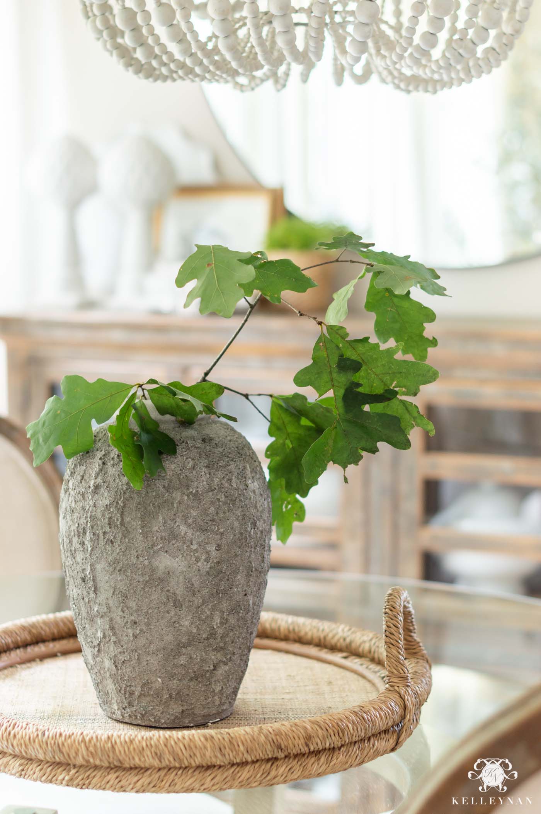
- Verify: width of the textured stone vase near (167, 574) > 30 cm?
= no
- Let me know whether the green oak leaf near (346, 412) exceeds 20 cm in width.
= no
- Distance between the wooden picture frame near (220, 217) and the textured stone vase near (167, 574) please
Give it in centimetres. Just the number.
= 173
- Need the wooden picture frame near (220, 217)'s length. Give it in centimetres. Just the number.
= 30
